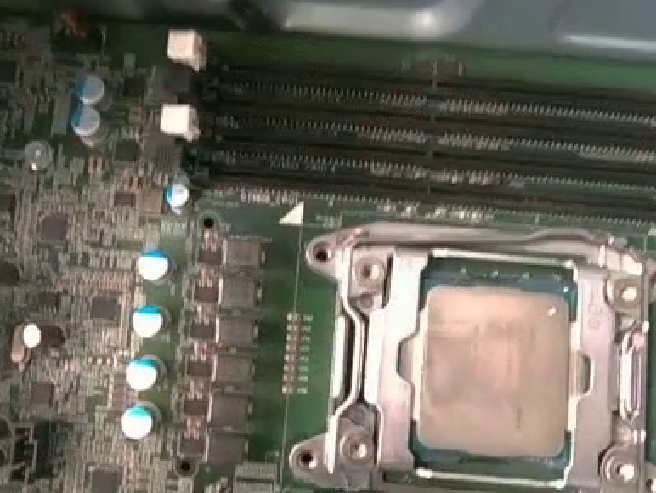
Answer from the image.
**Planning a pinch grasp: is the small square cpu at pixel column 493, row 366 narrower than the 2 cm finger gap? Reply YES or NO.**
NO.

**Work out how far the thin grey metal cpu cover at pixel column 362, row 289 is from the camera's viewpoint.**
Around 18.0 cm.

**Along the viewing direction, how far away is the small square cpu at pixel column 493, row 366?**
Around 17.5 cm.

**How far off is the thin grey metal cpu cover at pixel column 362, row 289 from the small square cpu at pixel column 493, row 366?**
Around 3.9 cm.

